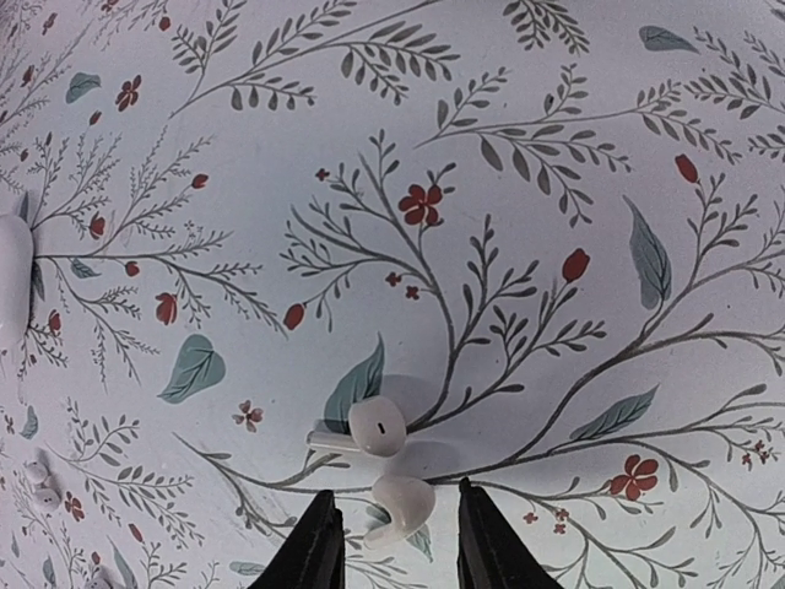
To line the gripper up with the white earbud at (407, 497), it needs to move 0.003 meters to the right.
